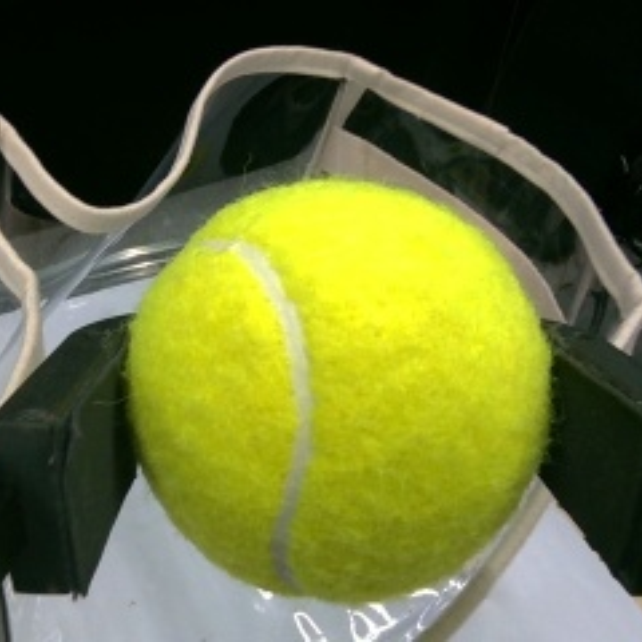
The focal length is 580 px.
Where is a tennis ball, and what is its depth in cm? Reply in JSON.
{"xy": [338, 367], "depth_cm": 5.6}
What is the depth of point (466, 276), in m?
0.06
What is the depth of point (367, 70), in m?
0.26
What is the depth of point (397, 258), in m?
0.06
